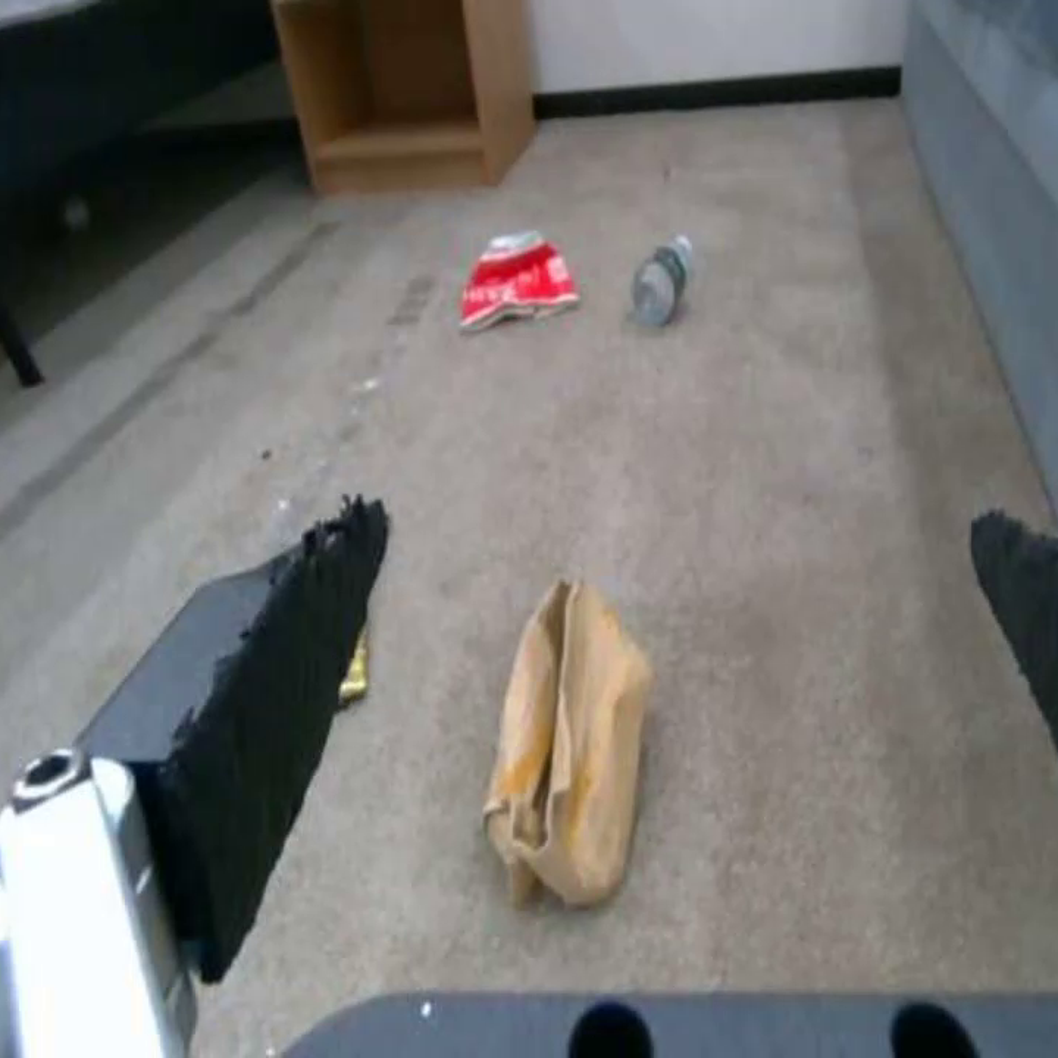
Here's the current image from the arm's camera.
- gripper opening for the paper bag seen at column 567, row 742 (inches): 4
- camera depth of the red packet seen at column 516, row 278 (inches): 40
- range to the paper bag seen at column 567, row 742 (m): 0.45
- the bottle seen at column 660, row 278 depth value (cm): 92
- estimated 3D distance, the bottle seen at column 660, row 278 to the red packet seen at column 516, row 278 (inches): 9
